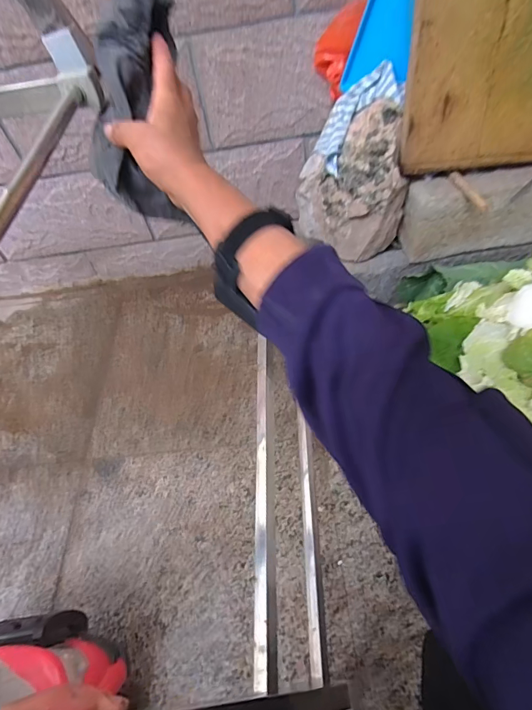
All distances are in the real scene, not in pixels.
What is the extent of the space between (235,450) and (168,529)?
0.617ft

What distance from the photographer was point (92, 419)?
35.41 inches

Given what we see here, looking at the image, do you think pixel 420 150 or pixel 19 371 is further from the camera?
pixel 19 371

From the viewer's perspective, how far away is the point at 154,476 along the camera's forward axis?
0.803 meters

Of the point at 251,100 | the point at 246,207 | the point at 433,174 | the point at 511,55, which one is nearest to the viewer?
the point at 246,207

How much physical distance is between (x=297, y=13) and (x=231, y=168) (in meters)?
0.296

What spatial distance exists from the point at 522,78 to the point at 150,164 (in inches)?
23.79

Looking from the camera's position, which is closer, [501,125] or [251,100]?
[501,125]

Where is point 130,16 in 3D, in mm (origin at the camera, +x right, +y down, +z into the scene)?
(-113, -282, 335)

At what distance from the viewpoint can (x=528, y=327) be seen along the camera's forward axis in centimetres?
48.3

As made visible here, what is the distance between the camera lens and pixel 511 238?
29.54 inches

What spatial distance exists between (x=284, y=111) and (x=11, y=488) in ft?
3.075

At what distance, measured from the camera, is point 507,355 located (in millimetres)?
477

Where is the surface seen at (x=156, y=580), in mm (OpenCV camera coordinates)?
(-188, 388, 694)

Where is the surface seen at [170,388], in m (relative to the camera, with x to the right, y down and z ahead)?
(-0.219, 0.076, 0.927)

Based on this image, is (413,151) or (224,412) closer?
(413,151)

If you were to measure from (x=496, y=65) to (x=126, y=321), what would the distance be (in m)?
0.906

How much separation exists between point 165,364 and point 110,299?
0.949 ft

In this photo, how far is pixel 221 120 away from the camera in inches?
31.84

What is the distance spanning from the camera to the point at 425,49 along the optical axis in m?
0.569

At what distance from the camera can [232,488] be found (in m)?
0.771

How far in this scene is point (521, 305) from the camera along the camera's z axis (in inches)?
19.53

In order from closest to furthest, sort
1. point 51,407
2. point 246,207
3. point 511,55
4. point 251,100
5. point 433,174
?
1. point 246,207
2. point 511,55
3. point 433,174
4. point 251,100
5. point 51,407
